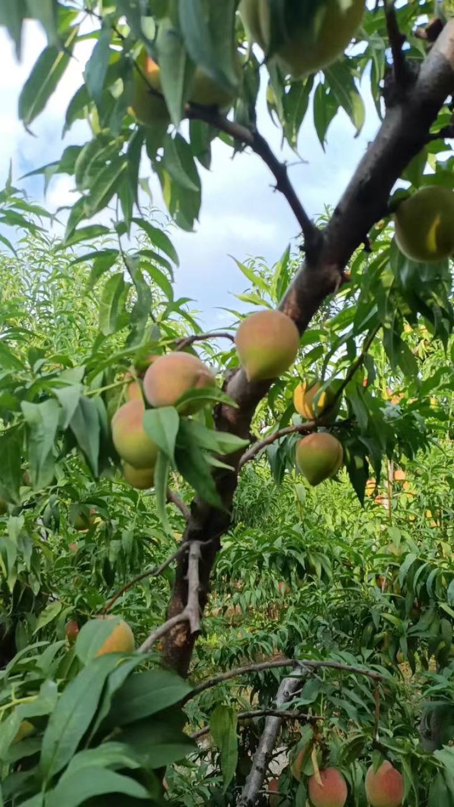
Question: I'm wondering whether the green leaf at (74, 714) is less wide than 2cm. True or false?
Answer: False.

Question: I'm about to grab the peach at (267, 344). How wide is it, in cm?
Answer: 6.7cm.

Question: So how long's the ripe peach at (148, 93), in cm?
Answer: 6.9cm.

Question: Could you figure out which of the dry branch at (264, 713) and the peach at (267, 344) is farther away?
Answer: The dry branch.

